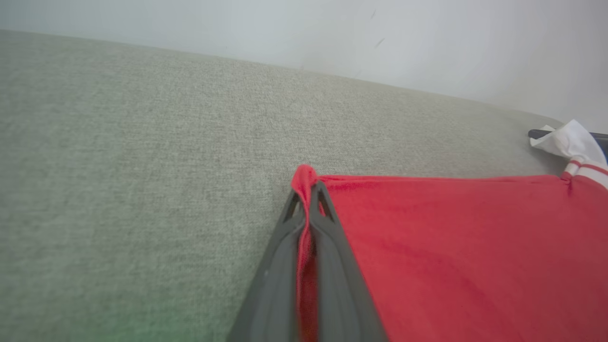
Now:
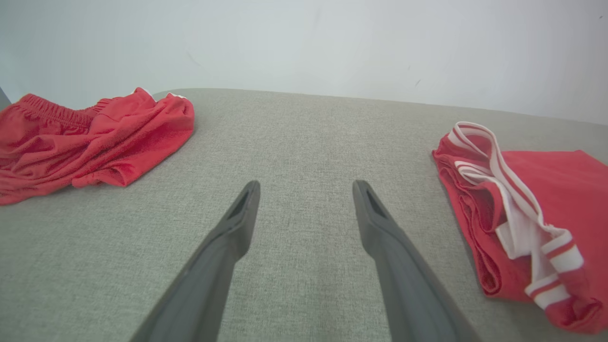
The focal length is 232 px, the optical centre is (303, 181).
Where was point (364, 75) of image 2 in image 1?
[305, 31]
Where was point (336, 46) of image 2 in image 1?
out of view
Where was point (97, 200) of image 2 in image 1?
out of view
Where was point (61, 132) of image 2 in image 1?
out of view
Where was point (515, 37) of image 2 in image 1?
[502, 14]
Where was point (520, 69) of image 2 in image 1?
[492, 58]
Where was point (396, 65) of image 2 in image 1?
[356, 23]
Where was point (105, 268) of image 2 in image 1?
out of view
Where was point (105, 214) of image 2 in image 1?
out of view
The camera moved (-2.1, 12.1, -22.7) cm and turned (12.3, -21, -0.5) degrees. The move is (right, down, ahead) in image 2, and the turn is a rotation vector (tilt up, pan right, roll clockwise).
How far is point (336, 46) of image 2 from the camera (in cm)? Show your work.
Same point in image 1: out of view, so can't triangulate
Depth ≈ 54.8 cm
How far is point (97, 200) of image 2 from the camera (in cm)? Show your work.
Same point in image 1: out of view, so can't triangulate
Depth ≈ 21.2 cm
